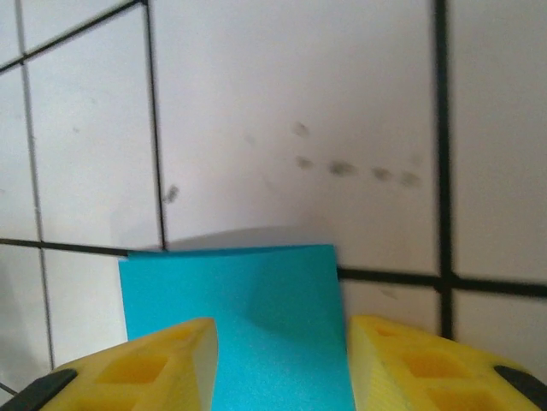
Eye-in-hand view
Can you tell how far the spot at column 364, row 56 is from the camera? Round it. The camera is 9 cm from the spot at column 364, row 56.
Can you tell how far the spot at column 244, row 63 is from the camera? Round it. The camera is 11 cm from the spot at column 244, row 63.
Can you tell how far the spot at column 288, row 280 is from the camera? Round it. The camera is 10 cm from the spot at column 288, row 280.
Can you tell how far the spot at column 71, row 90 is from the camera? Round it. The camera is 16 cm from the spot at column 71, row 90.
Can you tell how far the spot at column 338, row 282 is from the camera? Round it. The camera is 10 cm from the spot at column 338, row 282.
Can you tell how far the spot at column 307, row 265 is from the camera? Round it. The camera is 10 cm from the spot at column 307, row 265.
